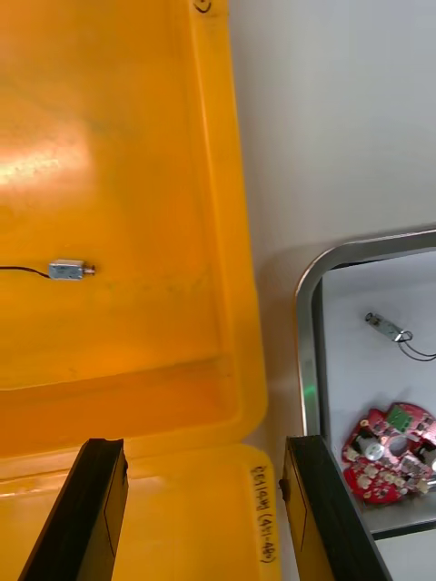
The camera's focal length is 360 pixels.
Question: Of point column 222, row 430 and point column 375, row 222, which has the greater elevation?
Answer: Point column 222, row 430

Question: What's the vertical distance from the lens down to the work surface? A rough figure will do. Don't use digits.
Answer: Twenty-four centimetres

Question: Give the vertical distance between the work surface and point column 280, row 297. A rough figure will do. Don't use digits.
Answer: Zero centimetres

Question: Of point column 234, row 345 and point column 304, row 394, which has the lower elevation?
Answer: Point column 304, row 394

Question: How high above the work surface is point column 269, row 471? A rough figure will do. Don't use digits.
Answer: Seven centimetres

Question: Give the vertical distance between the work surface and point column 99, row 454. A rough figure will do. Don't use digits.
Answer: Sixteen centimetres

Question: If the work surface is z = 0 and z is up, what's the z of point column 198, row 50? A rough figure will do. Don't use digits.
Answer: Seven centimetres

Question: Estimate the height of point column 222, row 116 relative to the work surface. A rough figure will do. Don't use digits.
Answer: Seven centimetres

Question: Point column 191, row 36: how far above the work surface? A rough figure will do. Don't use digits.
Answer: Seven centimetres

